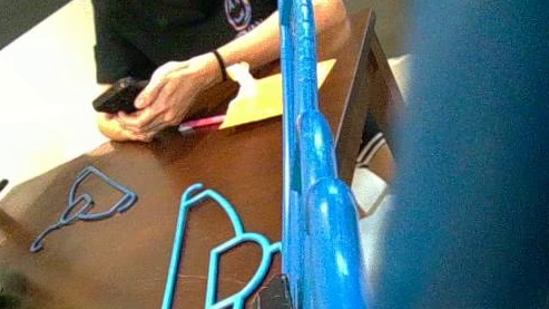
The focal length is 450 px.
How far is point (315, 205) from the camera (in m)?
0.069
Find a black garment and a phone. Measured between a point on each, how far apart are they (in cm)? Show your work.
Black garment: pixel (152, 23), depth ≈ 90.5 cm
Phone: pixel (119, 98), depth ≈ 66.3 cm
Difference in the image plane ≈ 21.3 cm
Depth difference = 90.5 - 66.3 = 24.2 cm
Straight-line distance = √(difference in the image plane² + depth difference²) = √(21.3² + 24.2²) = 32.2 cm
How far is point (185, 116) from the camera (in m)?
0.732
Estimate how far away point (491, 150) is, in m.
0.048
